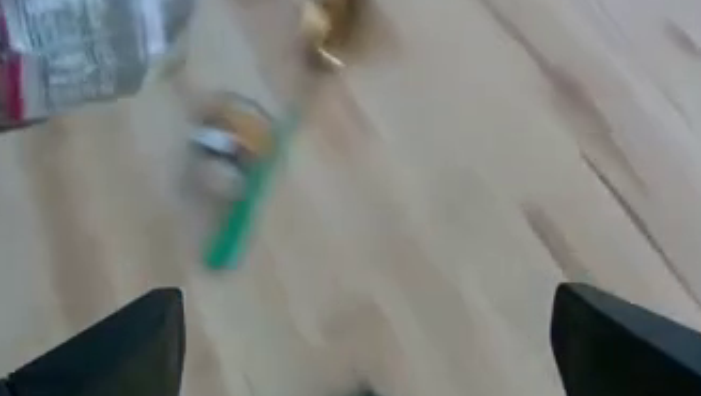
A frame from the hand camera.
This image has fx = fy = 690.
Prompt: How far back from the lens is pixel (231, 82)?
Response: 0.448 m

Prompt: In this image, which is closer: pixel (567, 307) or pixel (407, 120)?
Response: pixel (567, 307)

Prompt: Can you tell me which is farther away, pixel (593, 110) or pixel (144, 377)?
Response: pixel (593, 110)

Prompt: What's the distance from my viewpoint to pixel (558, 253)?
Response: 0.353 m

Prompt: Now find how far pixel (558, 253) is from pixel (567, 307).
Response: 0.248 m

